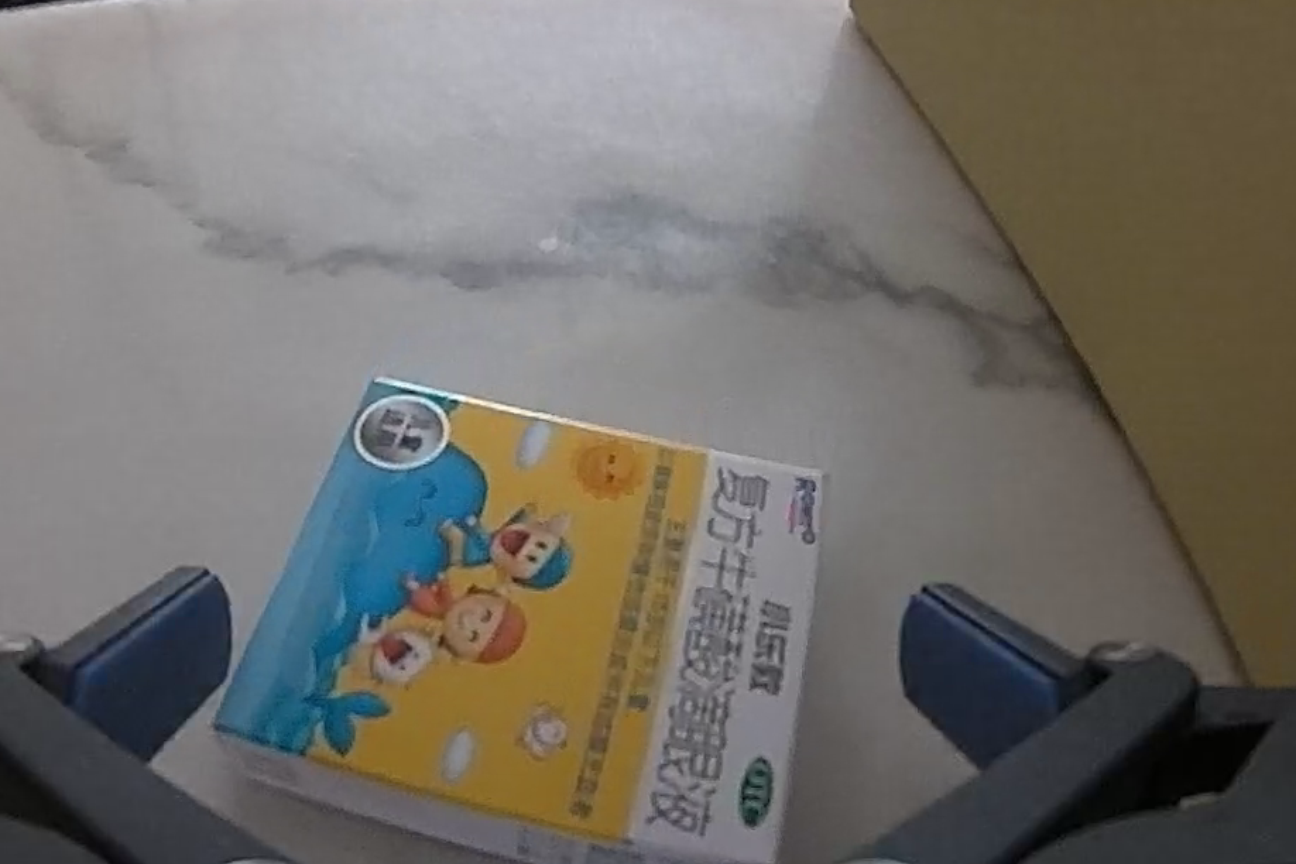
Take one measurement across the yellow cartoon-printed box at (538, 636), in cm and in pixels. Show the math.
True size ≈ 7.7 cm
Edges: (278, 580), (800, 693)
Size in pixels = √((800 - 278)² + (693 - 580)²) = 534 px
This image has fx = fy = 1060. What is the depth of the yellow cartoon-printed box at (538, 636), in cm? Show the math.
Depth = focal length × true size / size in pixels = 1060 × 7.7 / 534 = 15.3 cm
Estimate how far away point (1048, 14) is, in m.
0.207
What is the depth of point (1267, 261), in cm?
15.1
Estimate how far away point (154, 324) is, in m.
0.211
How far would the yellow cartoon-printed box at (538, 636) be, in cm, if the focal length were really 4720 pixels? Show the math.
Depth = focal length × true size / size in pixels = 4720 × 7.7 / 534 = 68.1 cm
